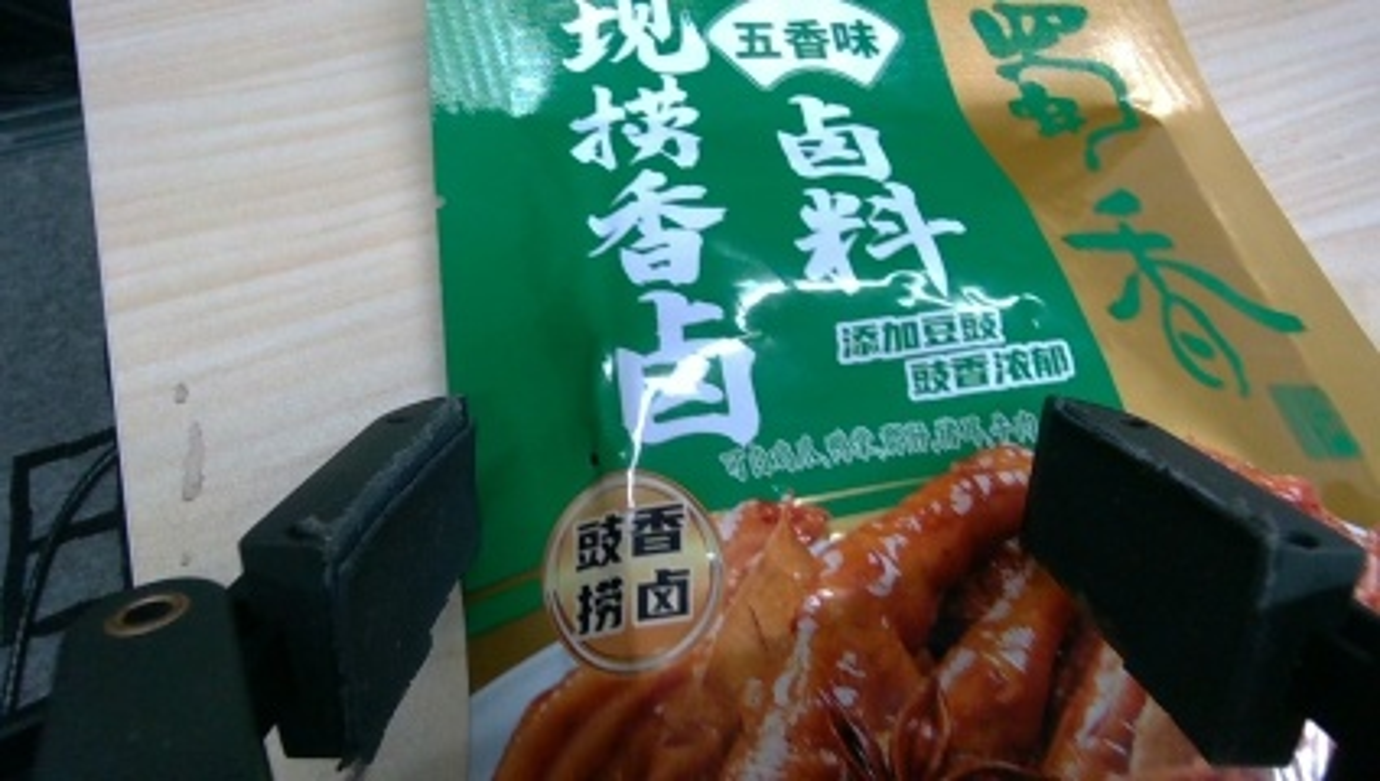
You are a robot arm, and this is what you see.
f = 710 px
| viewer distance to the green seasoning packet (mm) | 114 |
